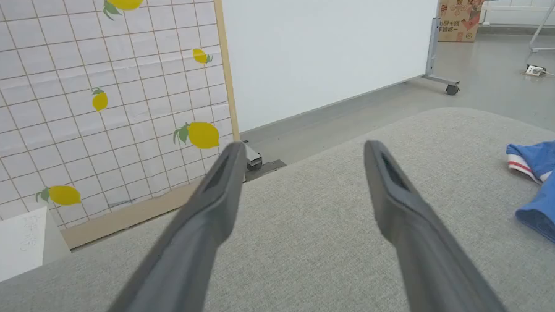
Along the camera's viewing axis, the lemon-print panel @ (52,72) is 54.8 cm out.
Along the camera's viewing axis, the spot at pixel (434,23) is 124.7 cm out.
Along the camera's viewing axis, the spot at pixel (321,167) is 37.1 cm out.
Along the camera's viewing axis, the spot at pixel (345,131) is 107.7 cm out.
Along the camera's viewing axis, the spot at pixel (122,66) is 60.2 cm out.
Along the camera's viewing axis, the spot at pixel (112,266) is 26.4 cm out.
